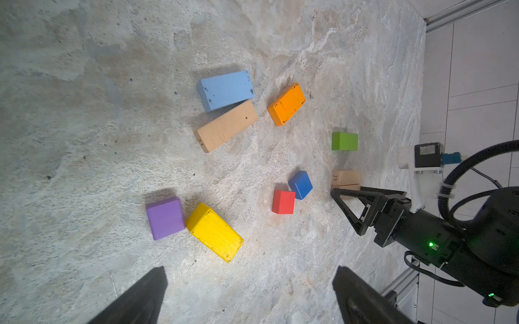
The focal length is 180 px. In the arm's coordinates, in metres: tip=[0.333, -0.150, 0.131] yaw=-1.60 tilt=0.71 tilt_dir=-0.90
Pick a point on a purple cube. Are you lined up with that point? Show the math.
Purple cube: at (165, 218)
Spot straight below the gripper: (194, 227)
Offset right in the picture ~ -0.023 m
Offset up in the picture ~ 0.008 m
Picture right, in the arm's axes = (cos(yaw), sin(yaw)) = (cos(-1.60), sin(-1.60)) = (-0.029, -1.000)
Picture up, in the arm's axes = (-sin(yaw), cos(yaw)) = (1.000, -0.029)
Move = offset right * picture right + offset up * picture up = -0.023 * (-0.029, -1.000) + 0.008 * (1.000, -0.029) = (0.009, 0.023) m
New position = tip + move = (0.333, -0.150) + (0.009, 0.023) = (0.342, -0.127) m
Distance to move = sqrt(0.009**2 + 0.023**2) = 0.025 m
Lined up (within 0.02 m)? 0.025 >= 0.02, so no
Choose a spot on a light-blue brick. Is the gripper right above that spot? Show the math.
Light-blue brick: at (225, 90)
Spot straight below the gripper: (194, 227)
Offset right in the picture ~ 0.038 m
Offset up in the picture ~ 0.131 m
Picture right, in the arm's axes = (cos(yaw), sin(yaw)) = (cos(-1.60), sin(-1.60)) = (-0.029, -1.000)
Picture up, in the arm's axes = (-sin(yaw), cos(yaw)) = (1.000, -0.029)
Move = offset right * picture right + offset up * picture up = 0.038 * (-0.029, -1.000) + 0.131 * (1.000, -0.029) = (0.130, -0.042) m
New position = tip + move = (0.333, -0.150) + (0.130, -0.042) = (0.463, -0.192) m
Distance to move = sqrt(0.130**2 + (-0.042)**2) = 0.137 m
Lined up (within 0.02 m)? 0.137 >= 0.02, so no
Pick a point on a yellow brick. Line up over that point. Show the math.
Yellow brick: at (214, 232)
Spot straight below the gripper: (194, 227)
Offset right in the picture ~ 0.019 m
Offset up in the picture ~ -0.008 m
Picture right, in the arm's axes = (cos(yaw), sin(yaw)) = (cos(-1.60), sin(-1.60)) = (-0.029, -1.000)
Picture up, in the arm's axes = (-sin(yaw), cos(yaw)) = (1.000, -0.029)
Move = offset right * picture right + offset up * picture up = 0.019 * (-0.029, -1.000) + (-0.008) * (1.000, -0.029) = (-0.009, -0.019) m
New position = tip + move = (0.333, -0.150) + (-0.009, -0.019) = (0.324, -0.169) m
Distance to move = sqrt((-0.009)**2 + (-0.019)**2) = 0.021 m
Lined up before the move (within 0.02 m)? 0.021 >= 0.02, so no
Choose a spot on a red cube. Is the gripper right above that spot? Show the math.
Red cube: at (284, 202)
Spot straight below the gripper: (194, 227)
Offset right in the picture ~ 0.128 m
Offset up in the picture ~ 0.007 m
Picture right, in the arm's axes = (cos(yaw), sin(yaw)) = (cos(-1.60), sin(-1.60)) = (-0.029, -1.000)
Picture up, in the arm's axes = (-sin(yaw), cos(yaw)) = (1.000, -0.029)
Move = offset right * picture right + offset up * picture up = 0.128 * (-0.029, -1.000) + 0.007 * (1.000, -0.029) = (0.003, -0.128) m
New position = tip + move = (0.333, -0.150) + (0.003, -0.128) = (0.336, -0.278) m
Distance to move = sqrt(0.003**2 + (-0.128)**2) = 0.128 m
Lined up (within 0.02 m)? 0.128 >= 0.02, so no
